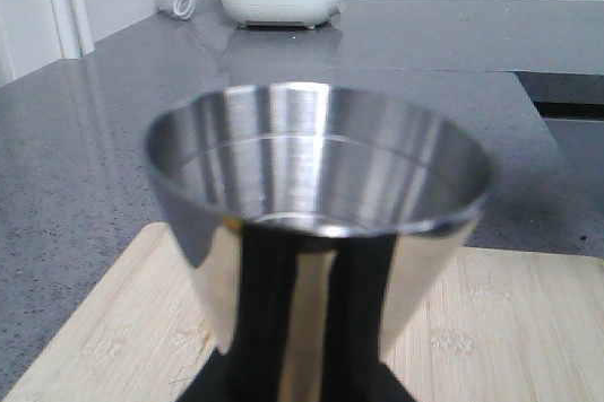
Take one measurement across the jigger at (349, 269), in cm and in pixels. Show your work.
Actual size ≈ 3.7 cm
Edges: (206, 313), (468, 234)
Apparent size = √((468 - 206)² + (313 - 234)²) = 274 px
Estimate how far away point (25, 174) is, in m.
0.470
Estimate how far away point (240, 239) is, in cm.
5.9
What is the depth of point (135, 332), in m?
0.270
